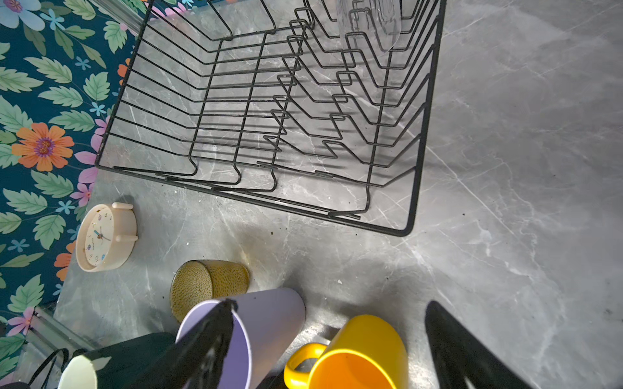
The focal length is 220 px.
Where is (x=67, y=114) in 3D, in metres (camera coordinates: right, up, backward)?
(-0.648, 0.171, -0.544)

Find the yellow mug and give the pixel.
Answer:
(357, 350)

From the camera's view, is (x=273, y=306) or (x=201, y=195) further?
(x=201, y=195)

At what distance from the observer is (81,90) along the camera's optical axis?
0.562 meters

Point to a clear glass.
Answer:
(371, 23)

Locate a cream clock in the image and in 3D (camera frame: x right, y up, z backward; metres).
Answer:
(101, 236), at (-0.452, -0.091, -0.436)

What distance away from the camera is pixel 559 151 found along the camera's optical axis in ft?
0.760

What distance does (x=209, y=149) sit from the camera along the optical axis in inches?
16.34

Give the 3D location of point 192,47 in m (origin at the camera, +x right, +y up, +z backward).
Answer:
(-0.309, 0.302, -0.501)

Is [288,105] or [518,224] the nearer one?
[518,224]

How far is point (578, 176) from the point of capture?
0.730ft

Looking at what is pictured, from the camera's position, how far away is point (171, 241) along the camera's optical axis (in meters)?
0.407

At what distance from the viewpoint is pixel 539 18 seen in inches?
10.32

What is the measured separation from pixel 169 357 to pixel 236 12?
1.912 ft

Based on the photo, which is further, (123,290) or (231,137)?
(123,290)

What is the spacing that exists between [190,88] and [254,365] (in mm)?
510

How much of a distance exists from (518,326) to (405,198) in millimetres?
160

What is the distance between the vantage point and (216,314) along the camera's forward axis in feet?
0.276

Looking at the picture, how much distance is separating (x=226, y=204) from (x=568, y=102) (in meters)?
0.472

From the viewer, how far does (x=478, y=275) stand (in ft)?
0.775
